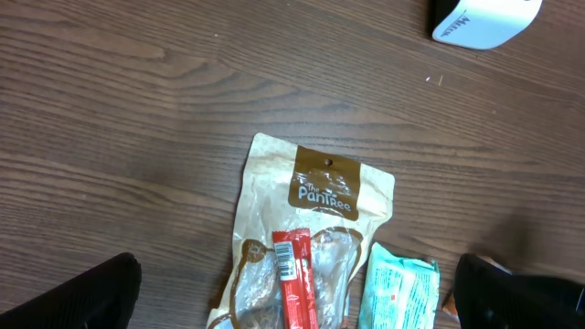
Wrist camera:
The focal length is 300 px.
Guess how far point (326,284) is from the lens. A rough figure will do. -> 11 inches
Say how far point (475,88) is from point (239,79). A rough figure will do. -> 11 inches
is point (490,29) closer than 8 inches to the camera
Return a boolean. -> False
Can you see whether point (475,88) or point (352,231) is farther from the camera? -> Point (475,88)
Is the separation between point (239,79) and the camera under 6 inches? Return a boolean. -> False
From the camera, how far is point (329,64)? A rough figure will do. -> 12 inches
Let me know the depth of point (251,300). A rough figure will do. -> 10 inches
